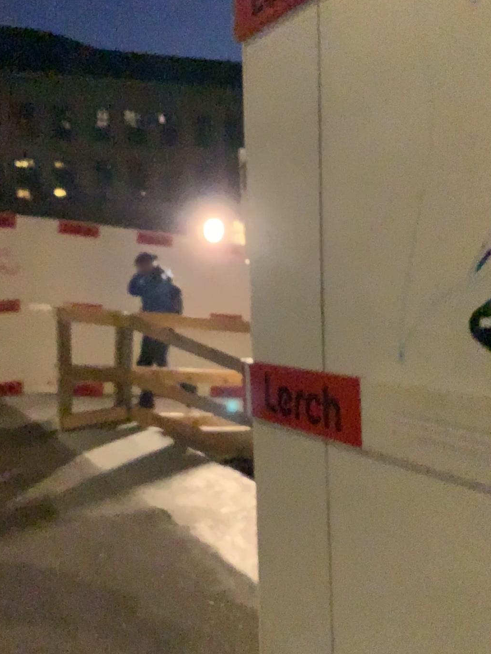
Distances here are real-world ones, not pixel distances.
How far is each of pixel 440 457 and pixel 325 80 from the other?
1.68ft

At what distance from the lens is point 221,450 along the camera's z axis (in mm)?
1031

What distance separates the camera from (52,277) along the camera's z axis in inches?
39.0

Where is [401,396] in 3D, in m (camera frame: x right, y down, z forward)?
(0.21, 0.09, 1.03)

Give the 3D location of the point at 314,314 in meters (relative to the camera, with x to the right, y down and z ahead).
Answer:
(0.09, -0.02, 1.05)

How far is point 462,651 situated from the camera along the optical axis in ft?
3.15

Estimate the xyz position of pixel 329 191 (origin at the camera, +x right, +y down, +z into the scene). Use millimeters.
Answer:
(109, -176, 1009)

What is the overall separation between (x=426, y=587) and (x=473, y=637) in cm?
8

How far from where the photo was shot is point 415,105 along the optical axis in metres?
0.96

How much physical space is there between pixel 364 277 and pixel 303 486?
32 cm

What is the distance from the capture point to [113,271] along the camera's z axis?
102 centimetres

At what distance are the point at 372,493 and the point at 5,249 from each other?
565 millimetres

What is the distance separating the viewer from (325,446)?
1.06m

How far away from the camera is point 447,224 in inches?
40.3

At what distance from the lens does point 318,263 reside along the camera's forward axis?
103cm

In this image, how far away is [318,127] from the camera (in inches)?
39.2
